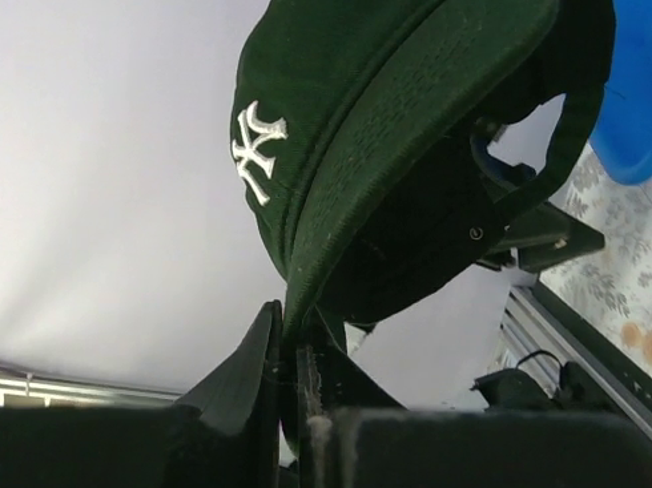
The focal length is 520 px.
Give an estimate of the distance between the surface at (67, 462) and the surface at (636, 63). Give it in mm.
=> 707
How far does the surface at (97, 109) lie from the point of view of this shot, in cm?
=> 75.8
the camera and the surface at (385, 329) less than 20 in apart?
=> Nope.
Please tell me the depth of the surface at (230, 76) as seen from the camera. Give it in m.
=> 0.755
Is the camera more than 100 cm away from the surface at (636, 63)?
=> Nope.
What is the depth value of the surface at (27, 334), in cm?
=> 88.1
